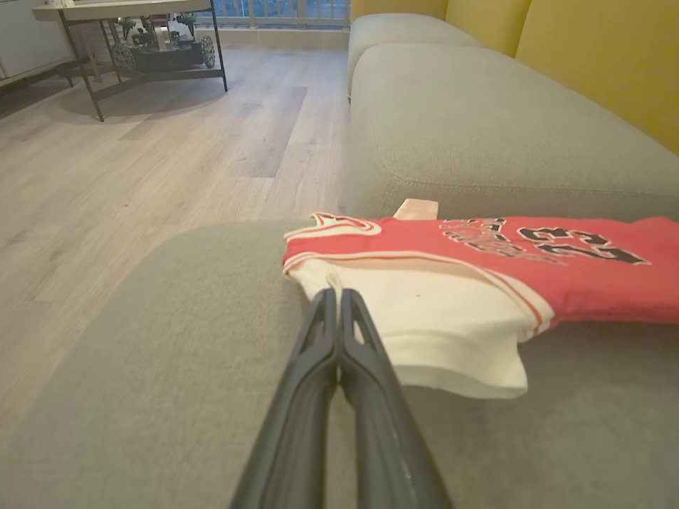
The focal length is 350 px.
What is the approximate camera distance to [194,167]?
47.31 inches

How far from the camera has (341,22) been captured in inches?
110.75

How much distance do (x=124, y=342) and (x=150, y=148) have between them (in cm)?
130.5

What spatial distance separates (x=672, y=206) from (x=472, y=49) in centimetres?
91.1

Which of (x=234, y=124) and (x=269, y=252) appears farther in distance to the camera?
(x=234, y=124)

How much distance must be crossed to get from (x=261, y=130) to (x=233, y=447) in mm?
1443

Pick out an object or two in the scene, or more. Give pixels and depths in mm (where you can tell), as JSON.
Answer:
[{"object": "metal-legged table", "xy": [153, 42], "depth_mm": 2048}, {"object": "white sleeve", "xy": [442, 318]}, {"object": "grey cushions", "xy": [491, 128], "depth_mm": 623}]

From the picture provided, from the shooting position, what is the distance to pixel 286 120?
153.2 cm

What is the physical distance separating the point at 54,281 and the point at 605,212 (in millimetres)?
1154

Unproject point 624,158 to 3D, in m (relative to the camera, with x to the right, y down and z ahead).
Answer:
(0.463, -0.157, 0.551)

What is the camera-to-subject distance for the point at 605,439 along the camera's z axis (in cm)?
18.2

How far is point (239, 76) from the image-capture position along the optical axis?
2.070 meters

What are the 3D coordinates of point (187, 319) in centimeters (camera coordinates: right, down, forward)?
(-11.4, 4.9, 26.0)

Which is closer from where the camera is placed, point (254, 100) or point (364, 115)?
point (364, 115)

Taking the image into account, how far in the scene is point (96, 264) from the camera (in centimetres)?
86.4

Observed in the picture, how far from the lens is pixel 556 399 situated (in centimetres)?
19.9

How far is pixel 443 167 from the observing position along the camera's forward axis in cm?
54.0

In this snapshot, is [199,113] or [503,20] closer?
[503,20]
